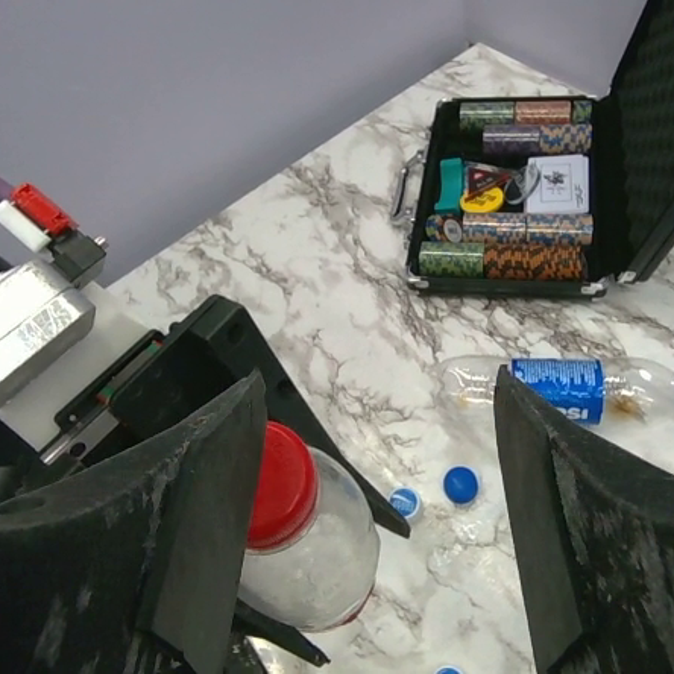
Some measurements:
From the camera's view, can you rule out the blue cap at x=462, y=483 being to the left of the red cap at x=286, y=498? yes
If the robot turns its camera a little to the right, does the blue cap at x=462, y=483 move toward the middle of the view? yes
